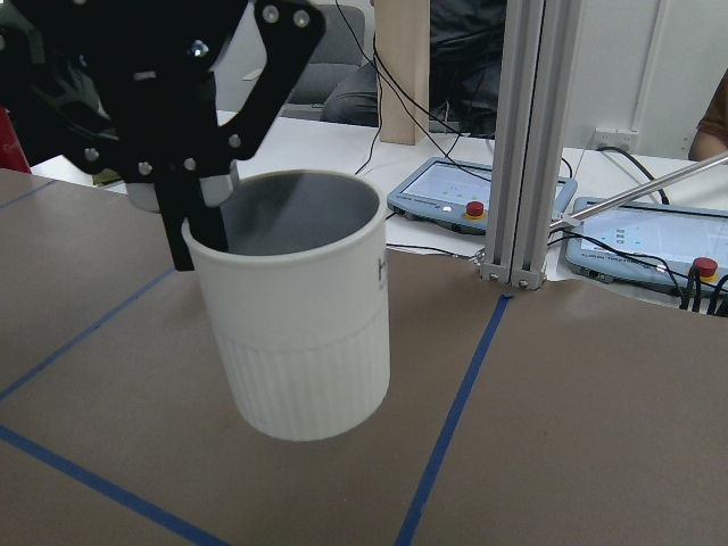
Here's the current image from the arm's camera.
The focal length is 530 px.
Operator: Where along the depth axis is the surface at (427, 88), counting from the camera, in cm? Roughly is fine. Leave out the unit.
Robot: 125
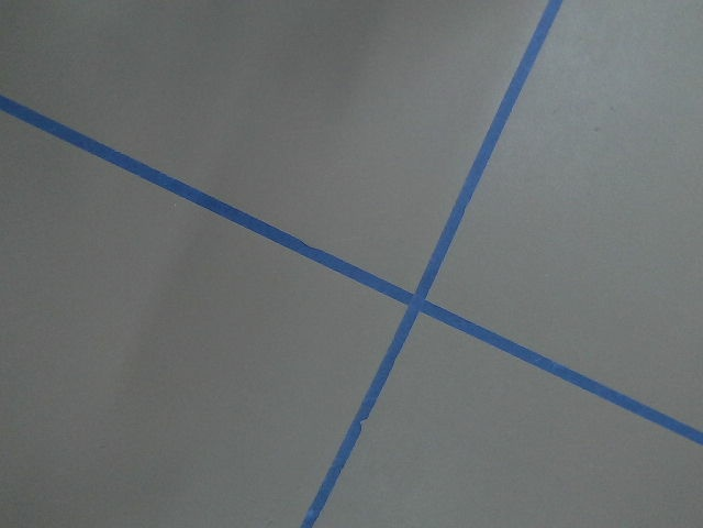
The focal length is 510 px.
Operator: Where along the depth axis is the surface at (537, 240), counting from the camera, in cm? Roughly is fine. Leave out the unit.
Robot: 40
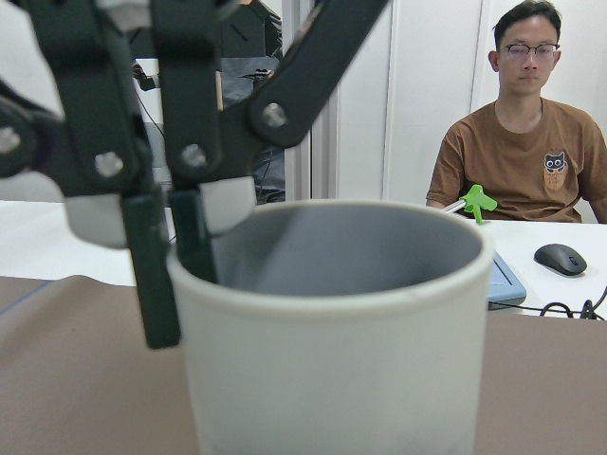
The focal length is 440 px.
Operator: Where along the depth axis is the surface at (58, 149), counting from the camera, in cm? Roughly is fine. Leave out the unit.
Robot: 11
